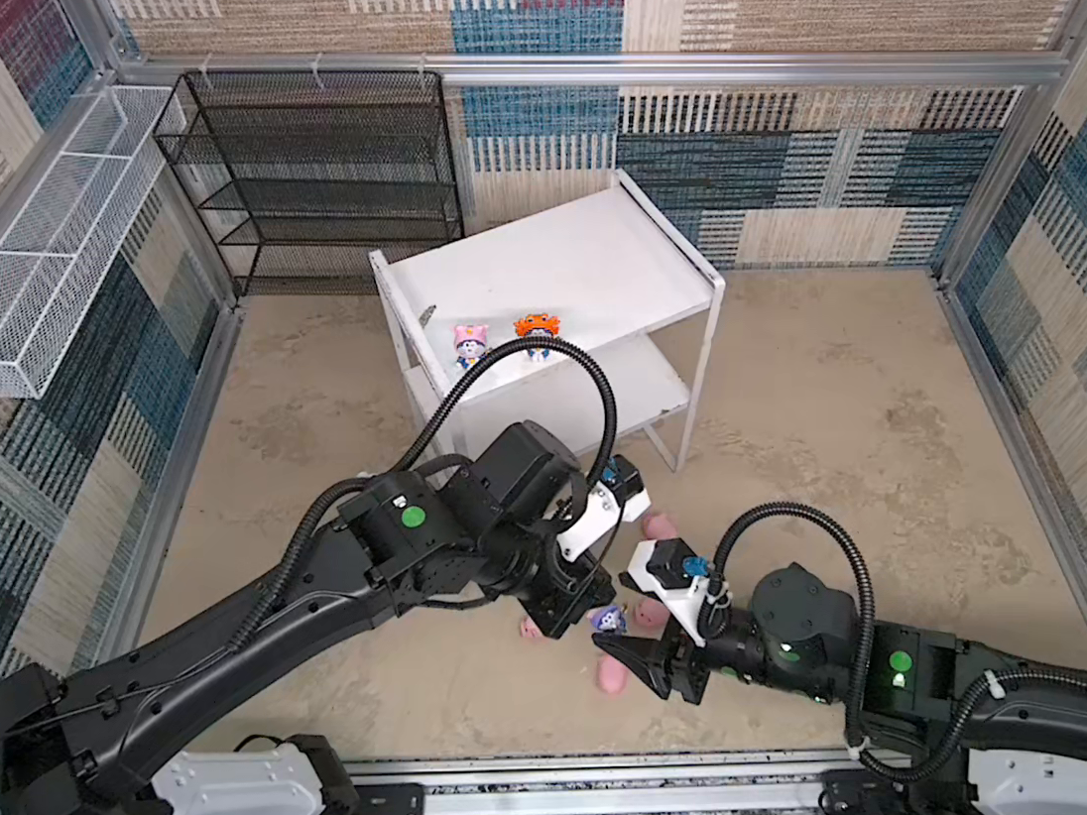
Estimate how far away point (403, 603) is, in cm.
49.6
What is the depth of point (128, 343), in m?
0.99
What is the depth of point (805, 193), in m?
1.17
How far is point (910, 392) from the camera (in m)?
1.09
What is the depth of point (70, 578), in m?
0.87
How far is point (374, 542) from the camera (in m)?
0.48
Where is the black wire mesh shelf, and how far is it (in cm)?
(300, 178), 112.0 cm
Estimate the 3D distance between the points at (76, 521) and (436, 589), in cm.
61.2
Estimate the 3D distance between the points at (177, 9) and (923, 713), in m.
1.06
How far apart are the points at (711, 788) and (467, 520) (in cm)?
47.4
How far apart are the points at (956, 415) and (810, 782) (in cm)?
54.1
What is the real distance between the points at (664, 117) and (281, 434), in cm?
70.6
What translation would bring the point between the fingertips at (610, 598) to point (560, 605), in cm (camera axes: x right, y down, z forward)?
-4.5, -2.5, -9.2
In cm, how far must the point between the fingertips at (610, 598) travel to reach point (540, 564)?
13.3
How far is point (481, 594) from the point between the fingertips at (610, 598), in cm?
14.3
